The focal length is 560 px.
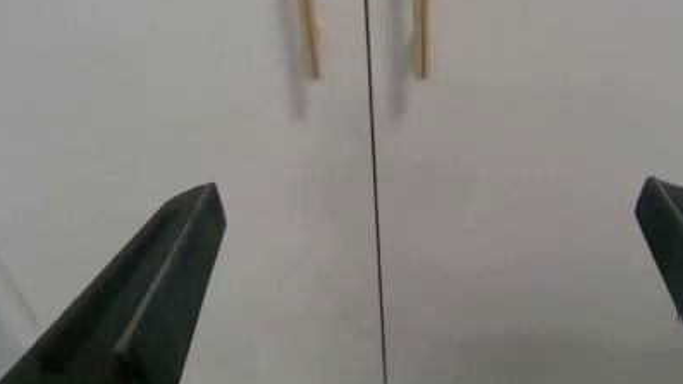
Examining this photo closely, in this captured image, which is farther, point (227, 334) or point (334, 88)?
point (227, 334)

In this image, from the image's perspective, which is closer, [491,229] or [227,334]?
[491,229]

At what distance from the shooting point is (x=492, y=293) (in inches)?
23.43

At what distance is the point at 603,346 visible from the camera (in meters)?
0.64

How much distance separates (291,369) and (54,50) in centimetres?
44.1

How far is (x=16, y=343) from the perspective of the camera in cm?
68.9

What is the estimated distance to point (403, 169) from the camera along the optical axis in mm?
508

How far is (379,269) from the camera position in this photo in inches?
23.11

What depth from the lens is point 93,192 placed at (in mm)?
546

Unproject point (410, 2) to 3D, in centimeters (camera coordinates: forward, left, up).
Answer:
(42.1, -5.2, 14.1)

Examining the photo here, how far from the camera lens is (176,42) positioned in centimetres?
45.2

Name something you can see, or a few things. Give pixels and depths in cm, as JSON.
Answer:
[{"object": "double cabinet doors", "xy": [365, 166], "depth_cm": 51.0}]

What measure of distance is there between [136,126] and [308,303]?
259 mm

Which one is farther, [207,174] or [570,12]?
[207,174]

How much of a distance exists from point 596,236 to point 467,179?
0.15 m

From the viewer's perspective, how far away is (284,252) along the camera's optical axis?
0.58 meters

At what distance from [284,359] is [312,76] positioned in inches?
15.31

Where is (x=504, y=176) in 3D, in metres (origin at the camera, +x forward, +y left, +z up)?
(0.503, -0.150, 0.014)
